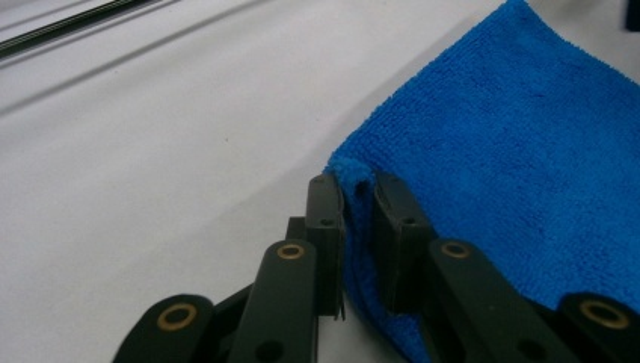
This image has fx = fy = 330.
The estimated distance from the surface at (61,47) to the surface at (169,103) is 51 millimeters.
Between the surface at (488,251) and the surface at (139,83), the nearer to the camera turns out to be the surface at (488,251).
The camera's distance to the surface at (213,88) comes out to 131 millimeters.
Of the surface at (169,103) and the surface at (373,285), the one nearer the lens is the surface at (373,285).
Measured from the camera, the closer of the surface at (61,47) and the surface at (15,316) is the surface at (15,316).
